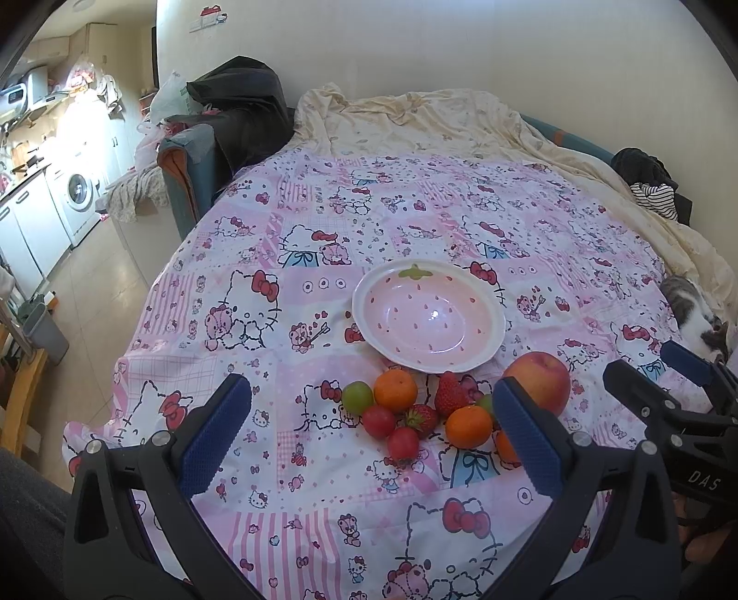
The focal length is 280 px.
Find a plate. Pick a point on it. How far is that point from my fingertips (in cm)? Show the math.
Where the fingertips would meet: pixel (370, 370), depth: about 13.1 cm
Plate: pixel (428, 318), depth: about 37.2 cm
Forward = object depth - fingertip depth = 37.2 - 13.1 = 24.1 cm
Right of the fingertips: about 7.7 cm
Down from the fingertips: about -0.5 cm
Straight-line distance = sqrt(forward^2 + right^2 + down^2) = sqrt(24.1^2 + 7.7^2 + (-0.5)^2) = 25.3 cm
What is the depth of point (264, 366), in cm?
27.5
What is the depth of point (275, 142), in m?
1.019
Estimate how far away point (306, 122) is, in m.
1.112
